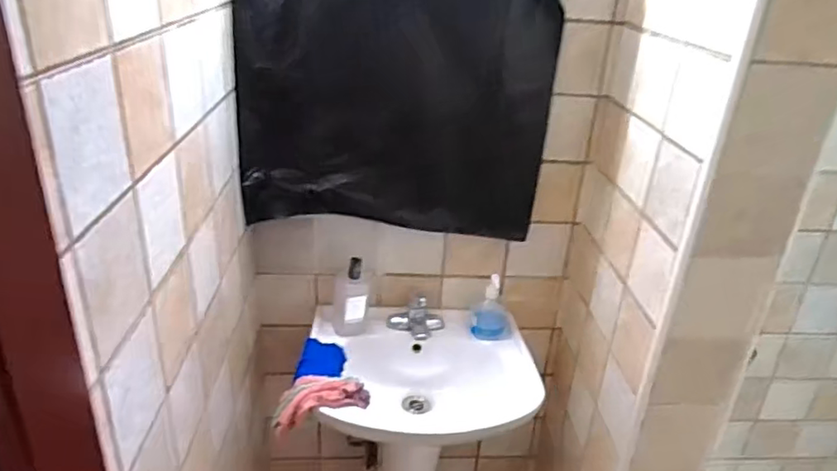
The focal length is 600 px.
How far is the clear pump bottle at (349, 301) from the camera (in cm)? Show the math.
Edge pixels: (355, 256), (348, 336)
True span ≈ 18.5 cm
Span in the image = √((355 - 348)² + (336 - 256)²) = 80 px
Depth = focal length × true span / span in the image = 600 × 18.5 / 80 = 138.8 cm
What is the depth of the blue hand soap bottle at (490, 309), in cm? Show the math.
Edge pixels: (491, 275), (505, 338)
True span ≈ 15.3 cm
Span in the image = √((505 - 491)² + (338 - 275)²) = 65 px
Depth = focal length × true span / span in the image = 600 × 15.3 / 65 = 141.2 cm
